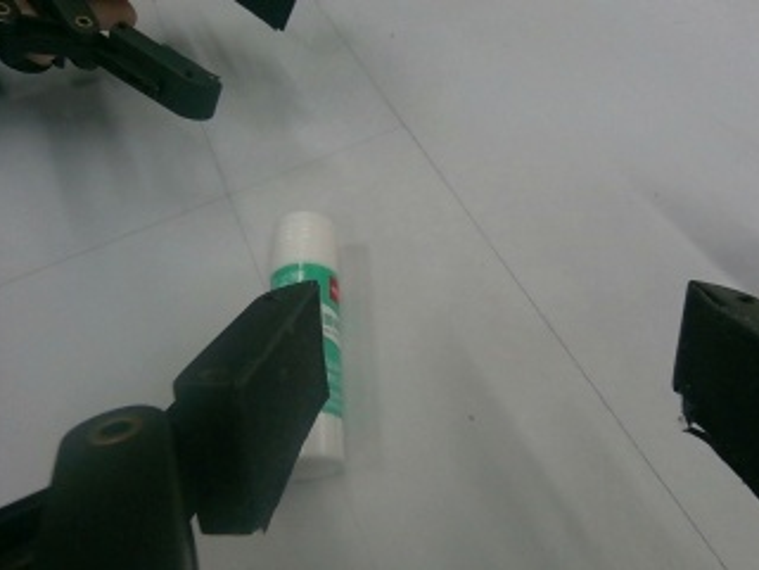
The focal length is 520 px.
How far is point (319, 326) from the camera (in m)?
0.095
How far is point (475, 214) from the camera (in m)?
0.228
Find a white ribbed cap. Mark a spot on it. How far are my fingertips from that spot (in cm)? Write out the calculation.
Where the fingertips would meet: at (495, 314), depth ≈ 11.2 cm
White ribbed cap: at (302, 236), depth ≈ 19.3 cm
Ahead = object depth − fingertip depth = 19.3 − 11.2 = 8.1 cm
Right of the fingertips ≈ -6.6 cm
Down from the fingertips ≈ -2.4 cm
Straight-line distance = √(ahead² + right² + down²) = √(8.1² + (-6.6)² + (-2.4)²) = 10.7 cm
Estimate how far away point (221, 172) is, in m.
0.249
